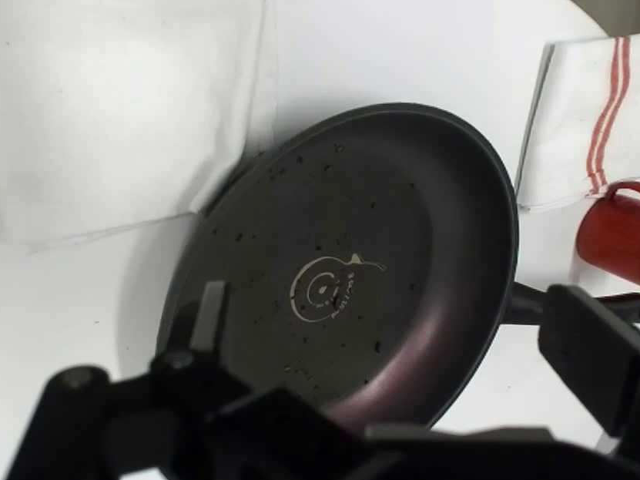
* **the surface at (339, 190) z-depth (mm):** 419
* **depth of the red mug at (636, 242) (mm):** 579
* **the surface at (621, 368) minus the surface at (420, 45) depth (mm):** -284
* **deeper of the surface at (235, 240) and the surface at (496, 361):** surface at (496, 361)
